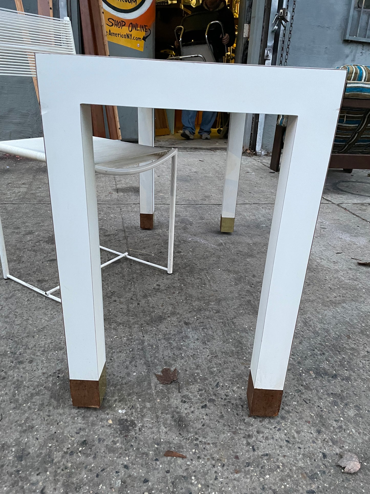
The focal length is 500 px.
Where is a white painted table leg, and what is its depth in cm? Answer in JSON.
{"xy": [77, 250], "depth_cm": 117.3}
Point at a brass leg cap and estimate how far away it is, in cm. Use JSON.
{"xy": [88, 391], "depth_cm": 126.0}
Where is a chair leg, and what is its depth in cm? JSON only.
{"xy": [172, 213], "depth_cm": 166.6}
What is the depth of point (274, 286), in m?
1.191
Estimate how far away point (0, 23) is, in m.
1.533
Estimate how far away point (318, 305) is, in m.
1.623
